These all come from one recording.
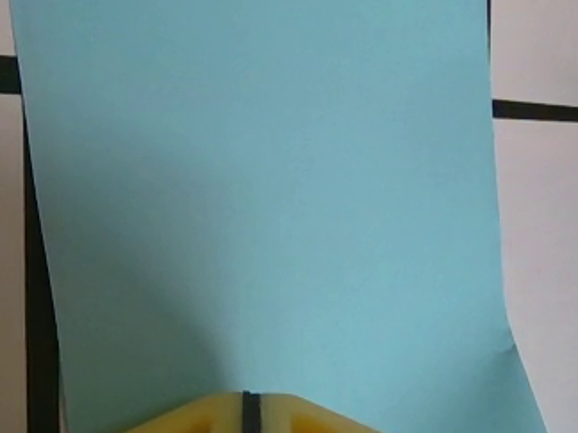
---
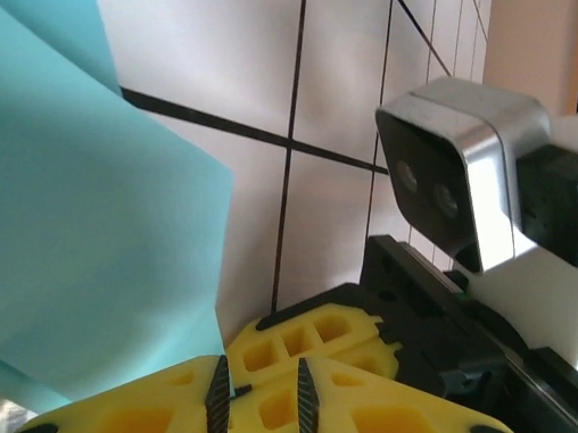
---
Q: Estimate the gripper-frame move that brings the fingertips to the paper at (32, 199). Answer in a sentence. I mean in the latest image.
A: My fingers reach the paper at (32, 199) once I move 2 inches to the left, 1 inch up and 0 inches forward.
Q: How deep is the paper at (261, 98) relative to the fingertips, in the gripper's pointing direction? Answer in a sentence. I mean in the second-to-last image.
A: The axial distance from the jaws to the paper at (261, 98) is 1 inch.
